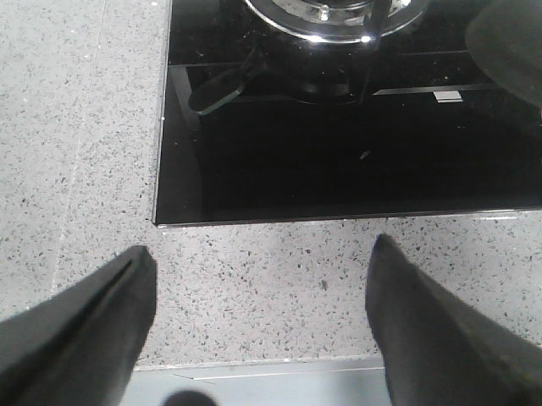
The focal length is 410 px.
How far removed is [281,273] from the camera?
10.37 inches

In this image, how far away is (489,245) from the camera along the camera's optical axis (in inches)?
10.66

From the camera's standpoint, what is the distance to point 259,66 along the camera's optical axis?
33.7 centimetres

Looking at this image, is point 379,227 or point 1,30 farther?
point 1,30

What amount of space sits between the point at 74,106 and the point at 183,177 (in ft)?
0.364

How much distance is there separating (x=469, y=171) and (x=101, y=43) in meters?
0.310

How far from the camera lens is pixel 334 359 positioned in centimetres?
24.1

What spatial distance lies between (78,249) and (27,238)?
0.036 m

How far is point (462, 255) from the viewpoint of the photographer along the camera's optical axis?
26.8 cm

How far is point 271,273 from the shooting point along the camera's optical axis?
0.264m

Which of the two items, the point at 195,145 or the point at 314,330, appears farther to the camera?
the point at 195,145

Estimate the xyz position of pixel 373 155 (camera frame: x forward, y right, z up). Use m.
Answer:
(0.297, 0.072, 0.021)

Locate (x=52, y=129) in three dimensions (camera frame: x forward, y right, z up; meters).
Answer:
(0.316, -0.165, 0.041)

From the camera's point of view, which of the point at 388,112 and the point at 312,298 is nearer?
the point at 312,298

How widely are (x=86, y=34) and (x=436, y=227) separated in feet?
1.059

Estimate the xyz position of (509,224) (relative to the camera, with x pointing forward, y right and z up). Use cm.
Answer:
(27.7, 15.7, -2.7)

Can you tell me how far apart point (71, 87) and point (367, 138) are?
0.235 m

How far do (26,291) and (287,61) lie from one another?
24.8 cm

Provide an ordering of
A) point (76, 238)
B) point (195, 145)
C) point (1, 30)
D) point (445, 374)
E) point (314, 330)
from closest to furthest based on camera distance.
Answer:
1. point (445, 374)
2. point (314, 330)
3. point (76, 238)
4. point (195, 145)
5. point (1, 30)

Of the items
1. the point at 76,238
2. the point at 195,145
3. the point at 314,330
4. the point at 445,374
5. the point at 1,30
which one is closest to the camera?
the point at 445,374

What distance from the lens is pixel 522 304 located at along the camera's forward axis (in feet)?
0.833

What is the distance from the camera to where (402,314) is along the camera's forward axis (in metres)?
0.099

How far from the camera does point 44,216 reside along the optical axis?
0.284m
